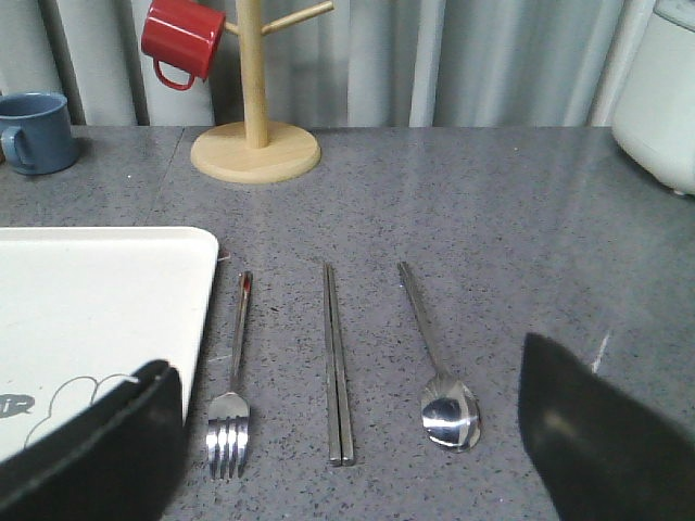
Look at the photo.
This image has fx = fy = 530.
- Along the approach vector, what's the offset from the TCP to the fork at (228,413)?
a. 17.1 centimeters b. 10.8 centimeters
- a
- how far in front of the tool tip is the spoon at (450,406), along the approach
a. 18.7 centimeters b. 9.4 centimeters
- a
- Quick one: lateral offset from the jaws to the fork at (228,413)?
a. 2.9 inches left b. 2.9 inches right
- a
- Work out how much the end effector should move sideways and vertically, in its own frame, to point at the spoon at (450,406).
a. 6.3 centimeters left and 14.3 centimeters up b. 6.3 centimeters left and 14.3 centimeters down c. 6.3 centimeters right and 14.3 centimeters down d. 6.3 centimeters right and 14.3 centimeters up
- c
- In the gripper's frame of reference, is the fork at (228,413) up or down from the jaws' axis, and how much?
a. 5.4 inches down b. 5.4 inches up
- a
